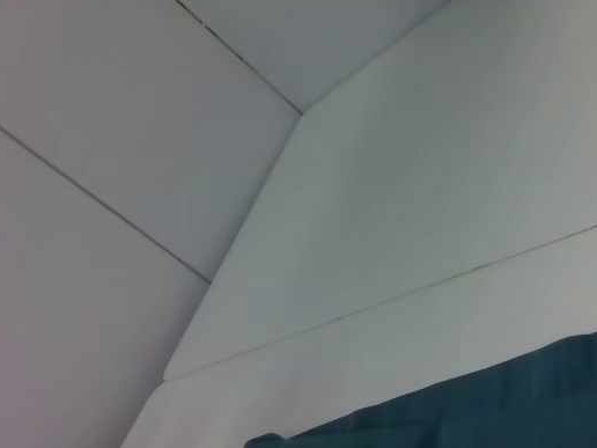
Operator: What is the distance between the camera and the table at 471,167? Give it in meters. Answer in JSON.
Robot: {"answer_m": 0.672}
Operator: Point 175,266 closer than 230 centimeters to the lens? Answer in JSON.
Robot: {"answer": true}
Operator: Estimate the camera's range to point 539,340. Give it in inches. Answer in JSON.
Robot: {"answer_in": 17.6}
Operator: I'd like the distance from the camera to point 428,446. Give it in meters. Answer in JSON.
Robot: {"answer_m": 0.453}
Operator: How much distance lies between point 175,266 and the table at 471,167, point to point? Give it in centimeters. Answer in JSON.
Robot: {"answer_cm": 60.4}
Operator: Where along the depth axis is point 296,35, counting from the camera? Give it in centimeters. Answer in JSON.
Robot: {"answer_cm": 119.8}
